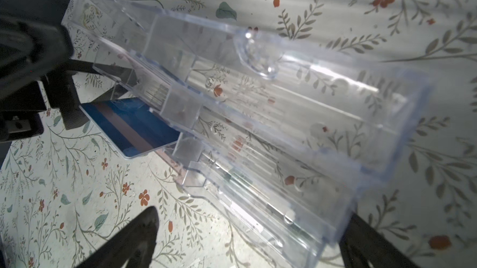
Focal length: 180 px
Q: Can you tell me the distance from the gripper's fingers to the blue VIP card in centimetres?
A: 9.9 cm.
